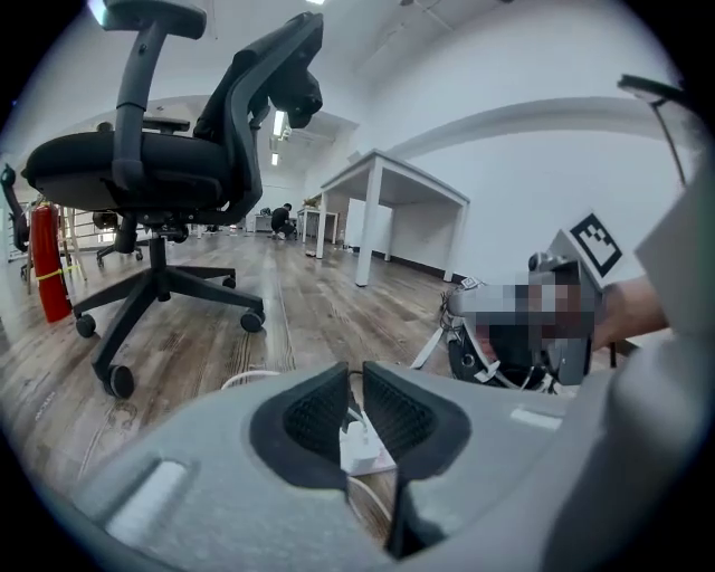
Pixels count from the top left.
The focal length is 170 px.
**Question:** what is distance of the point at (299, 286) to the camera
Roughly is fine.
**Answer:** Roughly 33 in

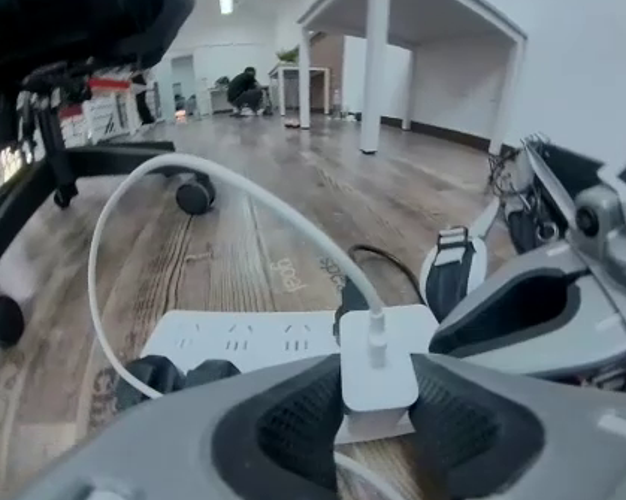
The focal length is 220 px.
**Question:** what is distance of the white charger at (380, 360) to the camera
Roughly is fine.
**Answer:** Roughly 4 in

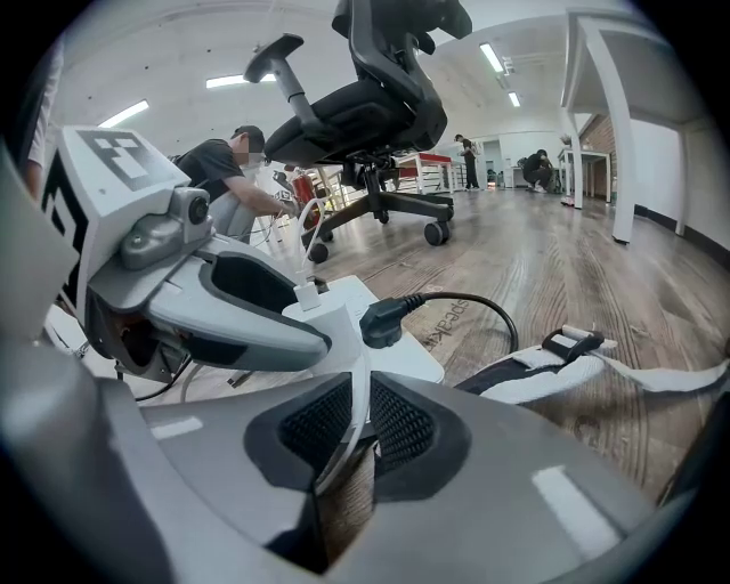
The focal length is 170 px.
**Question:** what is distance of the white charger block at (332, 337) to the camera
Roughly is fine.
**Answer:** Roughly 4 in

